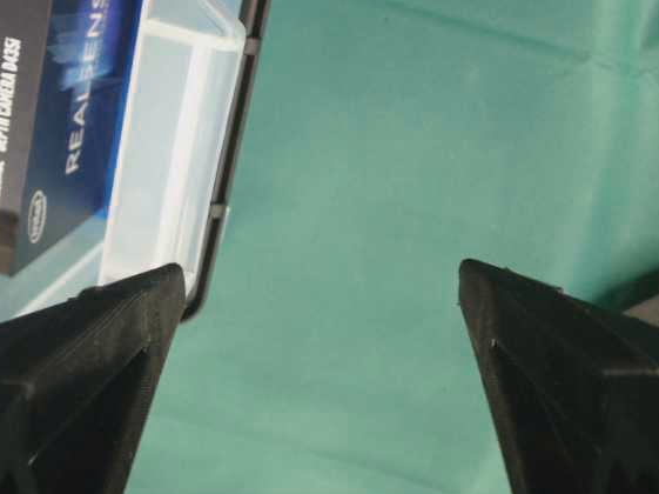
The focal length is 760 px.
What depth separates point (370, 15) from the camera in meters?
0.351

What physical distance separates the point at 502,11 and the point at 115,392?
0.277m

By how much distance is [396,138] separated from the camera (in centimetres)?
36.8

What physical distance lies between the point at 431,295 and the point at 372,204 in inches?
2.24

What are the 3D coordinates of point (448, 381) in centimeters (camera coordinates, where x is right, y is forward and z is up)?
(6.3, 40.6, -7.1)

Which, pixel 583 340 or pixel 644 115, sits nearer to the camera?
pixel 583 340

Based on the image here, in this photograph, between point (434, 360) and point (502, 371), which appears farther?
point (434, 360)

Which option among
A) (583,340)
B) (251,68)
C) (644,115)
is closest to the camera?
(583,340)

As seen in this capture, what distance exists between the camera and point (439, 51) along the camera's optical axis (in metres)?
0.353

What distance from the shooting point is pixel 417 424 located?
41.5 centimetres

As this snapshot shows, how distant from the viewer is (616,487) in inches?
3.63

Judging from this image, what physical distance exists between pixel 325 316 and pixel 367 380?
0.042m

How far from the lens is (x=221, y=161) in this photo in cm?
26.9

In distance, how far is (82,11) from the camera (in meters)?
0.264

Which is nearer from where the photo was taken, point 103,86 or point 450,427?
point 103,86

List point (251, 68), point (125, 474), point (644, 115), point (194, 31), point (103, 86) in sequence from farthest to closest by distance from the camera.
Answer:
point (644, 115) → point (103, 86) → point (251, 68) → point (194, 31) → point (125, 474)

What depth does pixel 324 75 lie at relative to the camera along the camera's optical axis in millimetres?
362

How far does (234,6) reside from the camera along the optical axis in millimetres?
247

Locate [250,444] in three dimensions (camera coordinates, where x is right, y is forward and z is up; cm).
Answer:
(-4.4, 42.9, -11.1)

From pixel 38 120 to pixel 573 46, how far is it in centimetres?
23.3

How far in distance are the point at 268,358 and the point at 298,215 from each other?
82 mm

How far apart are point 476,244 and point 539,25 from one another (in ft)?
0.350

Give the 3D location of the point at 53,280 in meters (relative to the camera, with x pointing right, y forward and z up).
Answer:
(-0.110, 0.303, -0.013)
